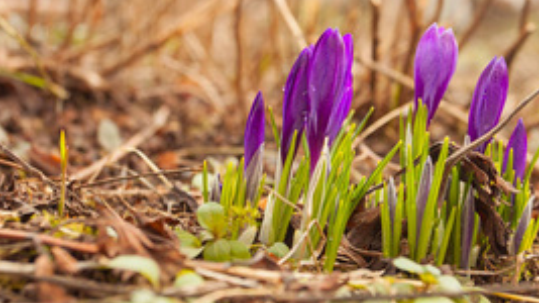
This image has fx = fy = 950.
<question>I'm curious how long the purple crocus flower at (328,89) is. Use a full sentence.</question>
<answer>The object referred to as the purple crocus flower at (328,89) is roughly 3.6 cm long.</answer>
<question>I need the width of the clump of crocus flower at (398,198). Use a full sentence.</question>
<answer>The true width of the clump of crocus flower at (398,198) is 8.3 cm.</answer>
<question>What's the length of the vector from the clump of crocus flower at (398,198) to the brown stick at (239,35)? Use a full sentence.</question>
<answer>The estimated distance from the brown stick at (239,35) to the clump of crocus flower at (398,198) is 16.6 cm.</answer>
